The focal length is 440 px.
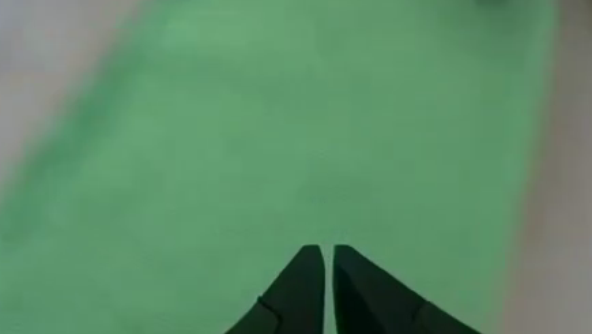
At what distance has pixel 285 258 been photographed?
176 millimetres

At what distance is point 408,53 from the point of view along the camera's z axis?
22.8cm

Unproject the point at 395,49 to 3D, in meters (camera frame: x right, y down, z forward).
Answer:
(0.051, -0.060, 0.229)

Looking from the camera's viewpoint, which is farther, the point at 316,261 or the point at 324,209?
the point at 324,209

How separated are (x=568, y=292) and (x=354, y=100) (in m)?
0.122

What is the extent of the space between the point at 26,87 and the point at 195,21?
8.8 centimetres

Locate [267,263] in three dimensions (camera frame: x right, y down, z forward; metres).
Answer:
(-0.012, 0.039, 0.175)

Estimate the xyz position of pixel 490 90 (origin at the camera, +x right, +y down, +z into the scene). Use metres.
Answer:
(0.096, -0.037, 0.221)

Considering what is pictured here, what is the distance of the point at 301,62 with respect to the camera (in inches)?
8.75

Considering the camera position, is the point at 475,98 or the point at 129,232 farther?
the point at 475,98

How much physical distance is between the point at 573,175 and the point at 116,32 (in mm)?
230

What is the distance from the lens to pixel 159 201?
0.184m

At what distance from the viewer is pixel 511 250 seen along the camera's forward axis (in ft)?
0.601

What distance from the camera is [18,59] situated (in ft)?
0.701

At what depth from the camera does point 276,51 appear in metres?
0.225

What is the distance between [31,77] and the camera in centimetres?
20.9

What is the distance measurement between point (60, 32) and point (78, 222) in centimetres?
10.6

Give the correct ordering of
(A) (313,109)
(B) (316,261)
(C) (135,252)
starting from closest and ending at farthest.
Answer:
(B) (316,261) → (C) (135,252) → (A) (313,109)

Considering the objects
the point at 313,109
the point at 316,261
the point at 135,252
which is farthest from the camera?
the point at 313,109

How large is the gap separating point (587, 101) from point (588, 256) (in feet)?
0.269

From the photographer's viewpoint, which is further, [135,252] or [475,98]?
[475,98]

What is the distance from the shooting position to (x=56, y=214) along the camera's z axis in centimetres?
17.9

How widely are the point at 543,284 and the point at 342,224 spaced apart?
85mm
